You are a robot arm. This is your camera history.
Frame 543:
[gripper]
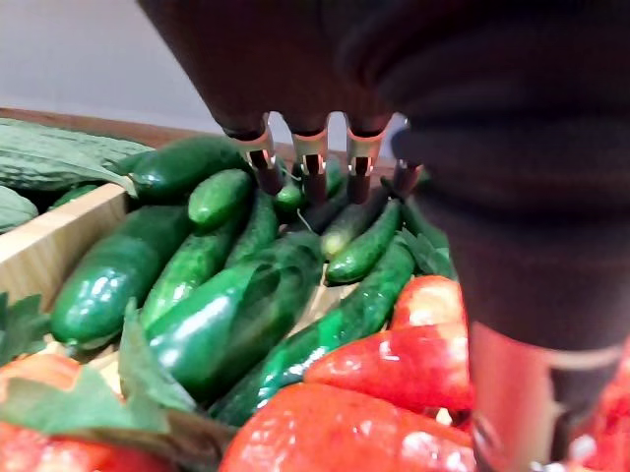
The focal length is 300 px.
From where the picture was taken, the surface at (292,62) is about 2.9 inches away.
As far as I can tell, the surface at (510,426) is 2.6 inches from the camera.
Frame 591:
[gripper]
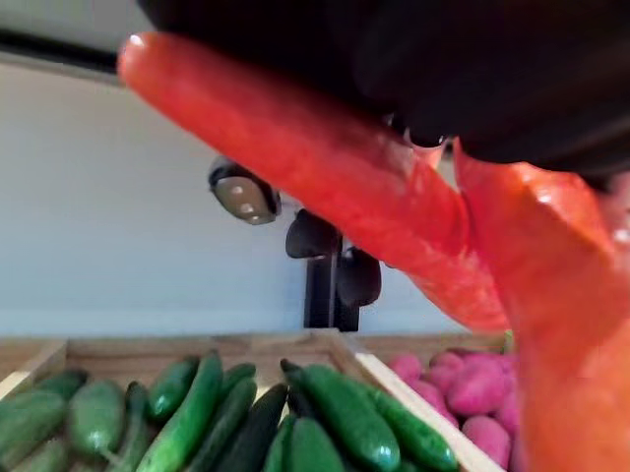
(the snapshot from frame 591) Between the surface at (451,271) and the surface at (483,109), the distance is 2.2 inches.
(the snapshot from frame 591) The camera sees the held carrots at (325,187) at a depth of 2.8 inches.
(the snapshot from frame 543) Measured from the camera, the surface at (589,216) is 1.9 inches away.
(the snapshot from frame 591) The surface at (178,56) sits 2.4 inches from the camera.
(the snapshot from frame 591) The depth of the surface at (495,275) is 3.7 inches.
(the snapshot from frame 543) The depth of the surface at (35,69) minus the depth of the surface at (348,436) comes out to 17.2 inches.
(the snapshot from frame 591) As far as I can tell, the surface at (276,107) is 2.6 inches from the camera.
